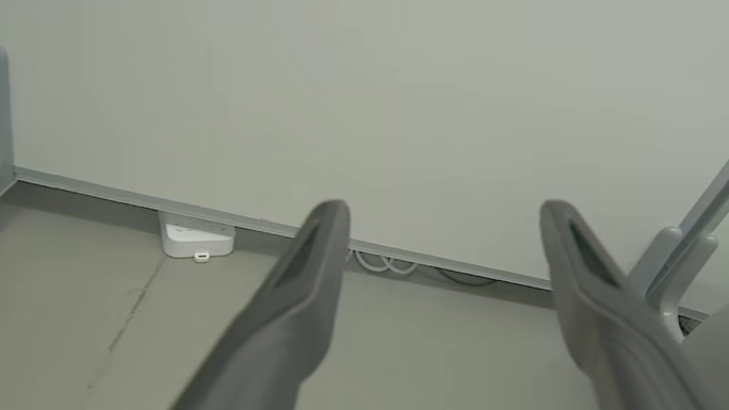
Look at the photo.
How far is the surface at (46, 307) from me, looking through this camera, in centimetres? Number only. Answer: 68.0
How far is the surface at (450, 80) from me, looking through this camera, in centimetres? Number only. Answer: 63.9
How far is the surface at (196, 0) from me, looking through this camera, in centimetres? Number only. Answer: 59.9
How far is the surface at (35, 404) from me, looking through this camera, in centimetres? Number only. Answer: 58.8
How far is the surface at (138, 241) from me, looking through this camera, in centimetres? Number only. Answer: 80.0
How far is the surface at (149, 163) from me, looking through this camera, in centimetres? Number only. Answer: 72.9
